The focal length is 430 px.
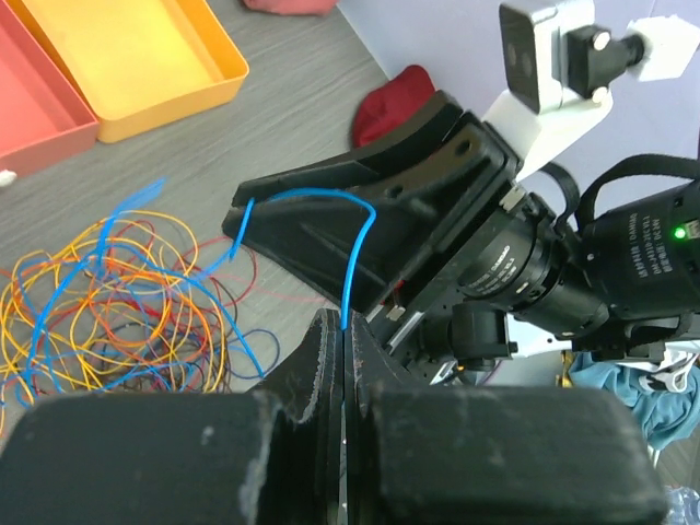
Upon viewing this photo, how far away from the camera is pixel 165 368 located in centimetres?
43.3

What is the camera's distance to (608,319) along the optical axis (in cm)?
24.9

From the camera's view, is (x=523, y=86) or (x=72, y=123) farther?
(x=72, y=123)

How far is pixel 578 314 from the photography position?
23.3 cm

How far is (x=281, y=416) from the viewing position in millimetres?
38

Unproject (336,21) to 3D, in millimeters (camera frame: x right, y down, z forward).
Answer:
(-24, -386, 676)

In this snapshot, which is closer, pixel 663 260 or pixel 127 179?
pixel 663 260

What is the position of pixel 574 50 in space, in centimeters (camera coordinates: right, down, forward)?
(8.6, -8.2, 16.3)

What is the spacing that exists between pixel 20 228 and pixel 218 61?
29.6cm

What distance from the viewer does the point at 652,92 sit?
1.743 feet

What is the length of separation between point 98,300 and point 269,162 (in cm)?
25.9

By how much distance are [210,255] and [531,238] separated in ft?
1.23

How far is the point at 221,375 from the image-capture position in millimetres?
463

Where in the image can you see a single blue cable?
(318, 190)

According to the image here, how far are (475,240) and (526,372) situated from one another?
0.61 m

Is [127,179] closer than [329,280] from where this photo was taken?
No

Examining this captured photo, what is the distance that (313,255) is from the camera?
206 millimetres

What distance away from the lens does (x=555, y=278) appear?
8.67 inches
